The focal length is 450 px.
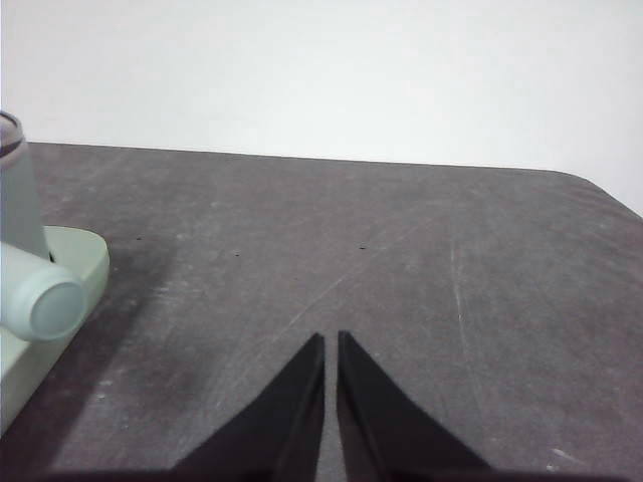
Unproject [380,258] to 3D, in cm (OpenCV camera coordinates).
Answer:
(5.0, 1.9, 44.8)

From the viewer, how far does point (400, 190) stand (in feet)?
2.02

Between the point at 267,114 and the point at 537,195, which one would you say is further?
the point at 267,114

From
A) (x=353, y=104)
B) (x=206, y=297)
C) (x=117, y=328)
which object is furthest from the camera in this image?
(x=353, y=104)

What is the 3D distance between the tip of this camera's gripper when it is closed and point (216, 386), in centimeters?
19.5

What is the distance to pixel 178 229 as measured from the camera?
1.549ft

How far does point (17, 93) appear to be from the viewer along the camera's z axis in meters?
0.66

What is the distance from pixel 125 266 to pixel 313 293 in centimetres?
17.0

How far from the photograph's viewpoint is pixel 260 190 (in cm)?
58.2

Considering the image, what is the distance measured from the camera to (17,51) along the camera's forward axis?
25.16 inches

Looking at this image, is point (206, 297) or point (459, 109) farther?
point (459, 109)

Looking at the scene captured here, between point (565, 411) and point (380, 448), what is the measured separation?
0.27 meters

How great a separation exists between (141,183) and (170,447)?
399mm

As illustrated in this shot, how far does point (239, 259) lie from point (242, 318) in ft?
0.29

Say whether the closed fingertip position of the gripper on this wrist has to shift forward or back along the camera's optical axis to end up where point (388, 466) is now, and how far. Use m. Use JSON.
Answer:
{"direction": "back", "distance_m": 0.056}

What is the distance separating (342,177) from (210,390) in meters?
0.41

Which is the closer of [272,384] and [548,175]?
[272,384]

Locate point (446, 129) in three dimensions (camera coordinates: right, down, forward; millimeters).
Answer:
(178, -169, 692)

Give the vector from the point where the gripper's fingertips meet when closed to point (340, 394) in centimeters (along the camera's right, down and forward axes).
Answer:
(0.2, 0.8, -1.3)

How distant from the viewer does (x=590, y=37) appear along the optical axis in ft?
2.07

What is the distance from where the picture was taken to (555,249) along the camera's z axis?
1.612 feet

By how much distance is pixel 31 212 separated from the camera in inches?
10.39

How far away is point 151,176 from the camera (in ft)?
1.95

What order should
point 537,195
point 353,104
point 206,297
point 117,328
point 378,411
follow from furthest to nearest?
point 353,104 → point 537,195 → point 206,297 → point 117,328 → point 378,411

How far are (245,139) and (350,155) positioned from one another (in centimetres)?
16.4

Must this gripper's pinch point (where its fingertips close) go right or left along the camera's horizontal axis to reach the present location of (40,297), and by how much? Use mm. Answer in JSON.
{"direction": "left", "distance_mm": 112}

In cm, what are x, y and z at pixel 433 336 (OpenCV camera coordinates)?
(8.0, 7.5, 34.8)
